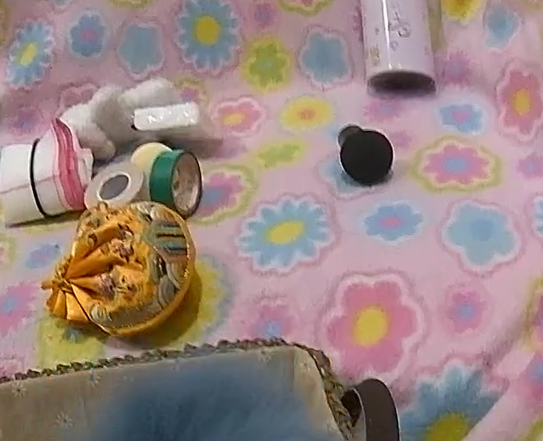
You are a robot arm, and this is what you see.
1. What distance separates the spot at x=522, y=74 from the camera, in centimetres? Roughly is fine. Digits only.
45
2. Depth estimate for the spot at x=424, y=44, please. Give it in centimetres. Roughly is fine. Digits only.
53
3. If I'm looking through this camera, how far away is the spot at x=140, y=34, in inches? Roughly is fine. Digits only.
23
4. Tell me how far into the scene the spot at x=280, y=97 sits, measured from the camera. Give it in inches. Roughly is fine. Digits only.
23
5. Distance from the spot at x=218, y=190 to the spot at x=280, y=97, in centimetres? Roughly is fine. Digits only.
16
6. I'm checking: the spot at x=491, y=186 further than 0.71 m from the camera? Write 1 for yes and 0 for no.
0
